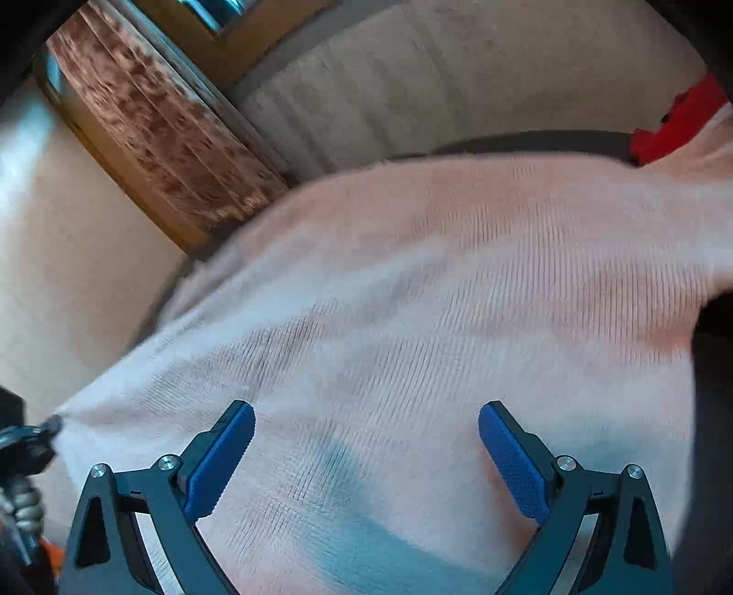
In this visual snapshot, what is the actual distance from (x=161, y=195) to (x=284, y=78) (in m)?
0.50

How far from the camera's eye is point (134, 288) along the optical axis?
4.397 ft

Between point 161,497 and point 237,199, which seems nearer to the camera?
point 161,497

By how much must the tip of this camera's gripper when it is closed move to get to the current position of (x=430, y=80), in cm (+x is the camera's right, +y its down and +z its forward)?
(11.3, -43.3, 21.9)

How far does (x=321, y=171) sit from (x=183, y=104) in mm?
366

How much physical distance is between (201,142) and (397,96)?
15.87 inches

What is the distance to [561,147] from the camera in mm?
250

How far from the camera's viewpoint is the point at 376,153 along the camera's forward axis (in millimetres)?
521

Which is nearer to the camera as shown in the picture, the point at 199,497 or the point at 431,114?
the point at 199,497

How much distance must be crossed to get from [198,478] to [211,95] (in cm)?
63.9

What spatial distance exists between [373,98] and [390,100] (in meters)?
0.03

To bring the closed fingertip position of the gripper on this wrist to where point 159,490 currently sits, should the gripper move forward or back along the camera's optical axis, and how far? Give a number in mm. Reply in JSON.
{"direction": "back", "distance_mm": 82}

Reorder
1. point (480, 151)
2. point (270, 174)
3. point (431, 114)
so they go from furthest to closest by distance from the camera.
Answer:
point (270, 174) → point (431, 114) → point (480, 151)

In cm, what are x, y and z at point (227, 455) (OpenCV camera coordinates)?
(-4.7, 5.0, 8.0)

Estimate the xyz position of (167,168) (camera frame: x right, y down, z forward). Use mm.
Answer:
(-497, -368, 514)

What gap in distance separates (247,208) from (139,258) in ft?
4.50

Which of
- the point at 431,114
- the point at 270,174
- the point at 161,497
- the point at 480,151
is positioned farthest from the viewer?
the point at 270,174

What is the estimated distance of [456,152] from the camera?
13.60 inches

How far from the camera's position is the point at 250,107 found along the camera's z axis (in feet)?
1.55

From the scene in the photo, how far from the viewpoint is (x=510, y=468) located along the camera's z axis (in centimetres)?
7.3

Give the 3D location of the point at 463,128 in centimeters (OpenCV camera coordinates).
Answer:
(18.1, -33.5, 40.7)

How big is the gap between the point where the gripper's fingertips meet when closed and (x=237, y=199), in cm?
61.4

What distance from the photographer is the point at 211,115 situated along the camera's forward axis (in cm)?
38.2

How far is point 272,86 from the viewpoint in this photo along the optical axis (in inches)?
16.49

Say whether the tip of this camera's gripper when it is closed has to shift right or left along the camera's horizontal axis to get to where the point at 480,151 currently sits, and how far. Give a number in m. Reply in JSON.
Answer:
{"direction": "right", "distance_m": 0.158}

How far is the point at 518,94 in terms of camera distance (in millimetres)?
304

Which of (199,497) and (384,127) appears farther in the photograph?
(384,127)
